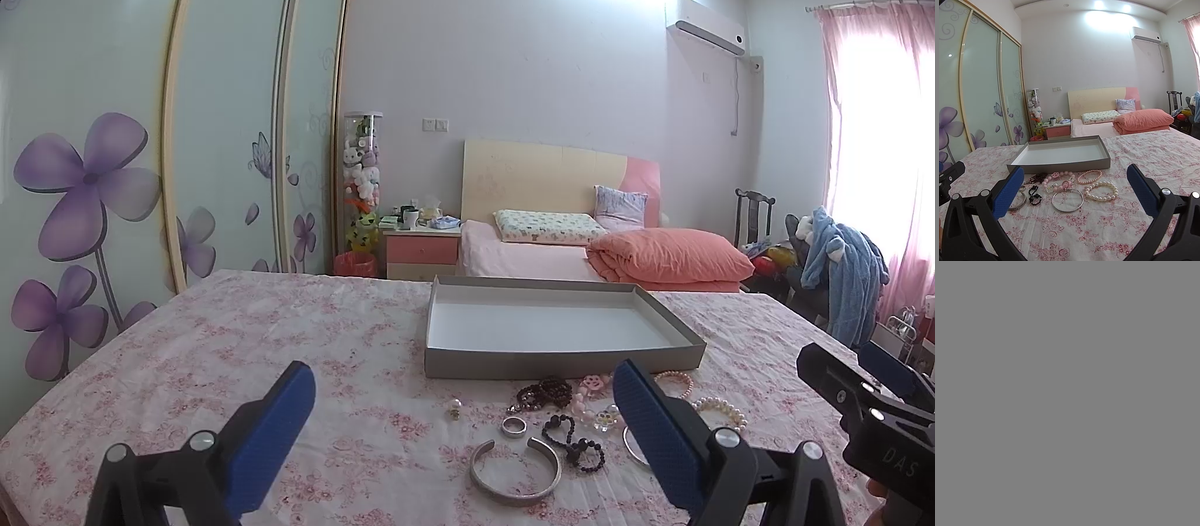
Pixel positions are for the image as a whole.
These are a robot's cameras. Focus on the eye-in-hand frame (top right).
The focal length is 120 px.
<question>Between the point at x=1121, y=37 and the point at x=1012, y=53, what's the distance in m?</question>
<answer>They're about 2.25 meters apart.</answer>
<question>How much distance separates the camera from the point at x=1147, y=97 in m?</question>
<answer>It's roughly 2.30 meters from the lens.</answer>
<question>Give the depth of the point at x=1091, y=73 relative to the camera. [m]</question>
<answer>Somewhere near 2.23 meters.</answer>
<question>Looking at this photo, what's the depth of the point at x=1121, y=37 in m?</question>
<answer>The camera is 1.96 meters from the point at x=1121, y=37.</answer>
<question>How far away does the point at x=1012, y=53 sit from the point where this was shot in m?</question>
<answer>1.79 meters or so.</answer>
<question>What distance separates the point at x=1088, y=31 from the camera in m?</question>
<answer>That's 1.97 meters.</answer>
